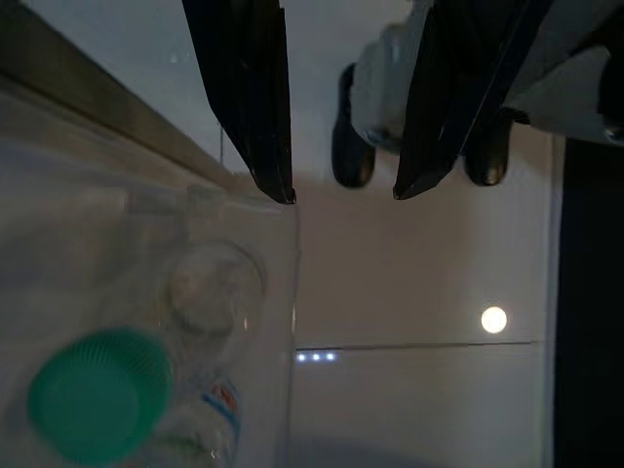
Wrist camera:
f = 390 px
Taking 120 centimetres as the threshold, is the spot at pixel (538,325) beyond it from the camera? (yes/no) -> no
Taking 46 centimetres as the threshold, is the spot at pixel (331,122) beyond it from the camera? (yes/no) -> yes
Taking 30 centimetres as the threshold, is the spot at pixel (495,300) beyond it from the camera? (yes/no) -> yes
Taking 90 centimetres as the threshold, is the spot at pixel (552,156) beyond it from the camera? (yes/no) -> no
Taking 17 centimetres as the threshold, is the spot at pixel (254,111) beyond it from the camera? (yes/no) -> no
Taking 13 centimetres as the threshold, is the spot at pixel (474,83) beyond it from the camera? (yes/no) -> no
